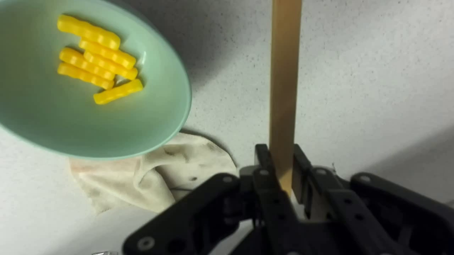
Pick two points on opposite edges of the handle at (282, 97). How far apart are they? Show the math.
Real size ≈ 1.5 cm
Edges: (269, 97), (296, 98)
Apparent size = sqrt((296 - 269)^2 + (98 - 97)^2) = 27 px
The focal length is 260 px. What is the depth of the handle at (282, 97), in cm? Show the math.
Depth = focal length * real size / apparent size = 260 * 1.5 / 27 = 14.4 cm
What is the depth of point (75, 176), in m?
0.44
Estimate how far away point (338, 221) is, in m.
0.09
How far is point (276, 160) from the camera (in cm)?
15.1
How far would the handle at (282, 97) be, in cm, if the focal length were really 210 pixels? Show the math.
Depth = focal length * real size / apparent size = 210 * 1.5 / 27 = 11.7 cm
